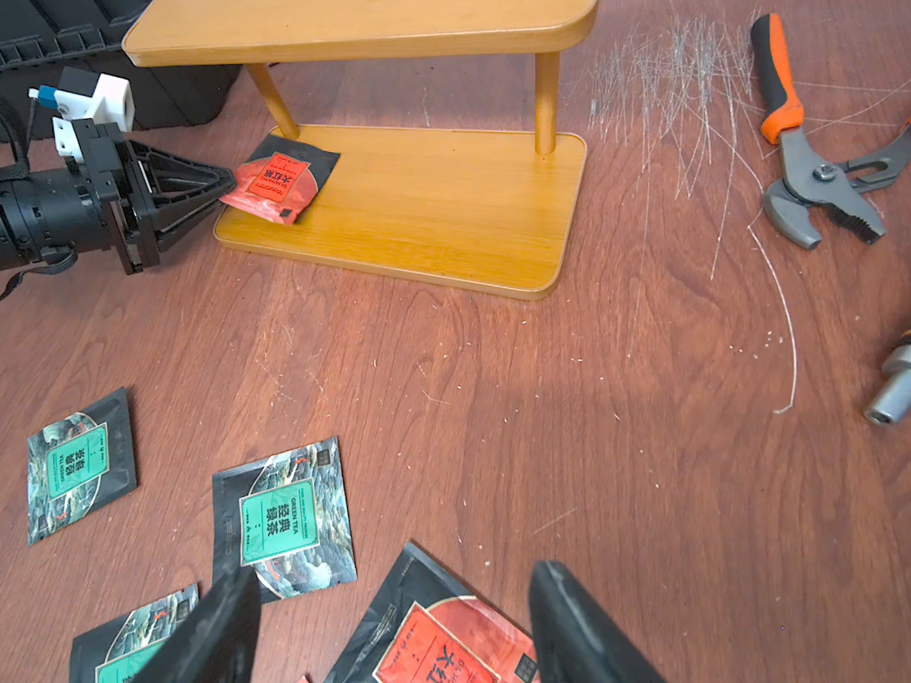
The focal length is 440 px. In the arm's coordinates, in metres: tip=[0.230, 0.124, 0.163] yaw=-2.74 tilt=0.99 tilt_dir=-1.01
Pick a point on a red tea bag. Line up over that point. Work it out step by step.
Red tea bag: pixel (275, 182)
Where the gripper would land: (470, 599)
Offset right in the image ≈ -0.144 m
Offset up in the image ≈ 0.295 m
Image right, in the arm's axes = (cos(yaw), sin(yaw)) = (cos(-2.74), sin(-2.74)) = (-0.920, -0.391)
Image up, in the arm's axes = (-sin(yaw), cos(yaw)) = (0.391, -0.920)
Move = offset right * image right + offset up * image up = -0.144 * (-0.920, -0.391) + 0.295 * (0.391, -0.920) = (0.248, -0.215) m
New position = tip + move = (0.230, 0.124) + (0.248, -0.215) = (0.478, -0.091) m
Distance to move = sqrt(0.248^2 + (-0.215)^2) = 0.328 m
Lined up before the move (within 0.02 m)? 0.328 >= 0.02, so no
